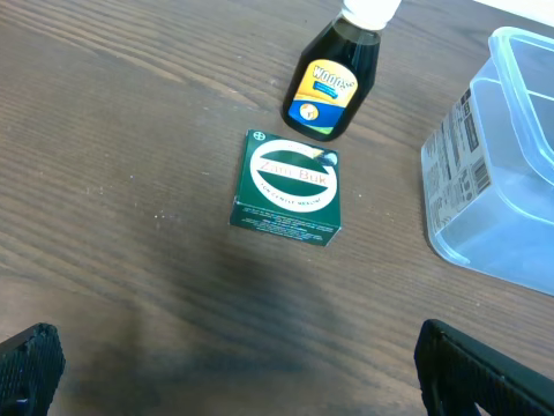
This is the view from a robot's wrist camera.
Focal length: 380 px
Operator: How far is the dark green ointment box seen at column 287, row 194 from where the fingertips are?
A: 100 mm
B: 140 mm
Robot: B
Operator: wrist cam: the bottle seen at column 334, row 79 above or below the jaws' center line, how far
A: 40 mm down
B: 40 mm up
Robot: B
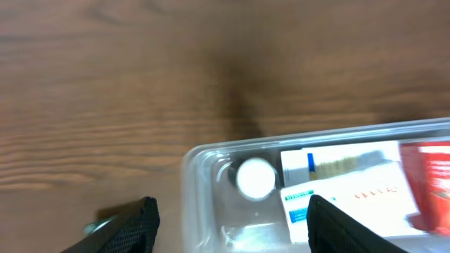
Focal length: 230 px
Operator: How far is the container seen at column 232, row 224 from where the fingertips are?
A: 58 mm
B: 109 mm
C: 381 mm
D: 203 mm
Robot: D
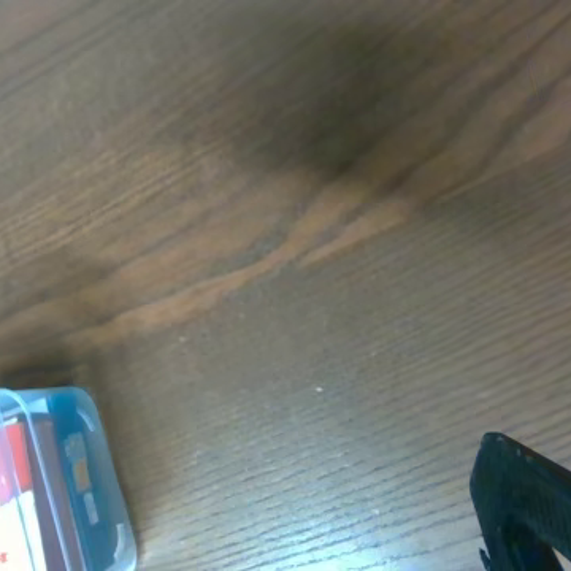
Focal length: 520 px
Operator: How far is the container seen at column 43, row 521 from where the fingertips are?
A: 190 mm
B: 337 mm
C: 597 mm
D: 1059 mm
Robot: A
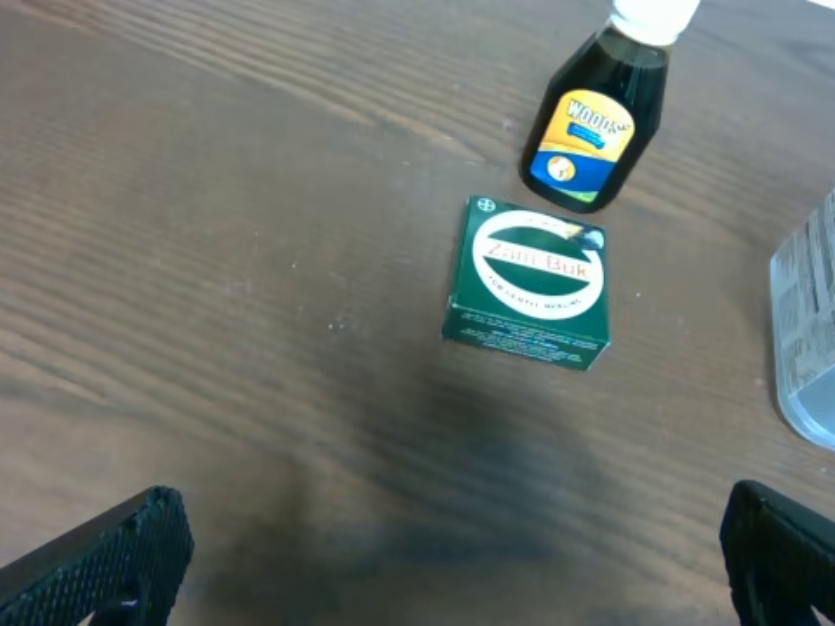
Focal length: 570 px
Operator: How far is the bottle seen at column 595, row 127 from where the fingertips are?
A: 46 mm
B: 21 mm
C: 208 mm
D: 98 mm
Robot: C
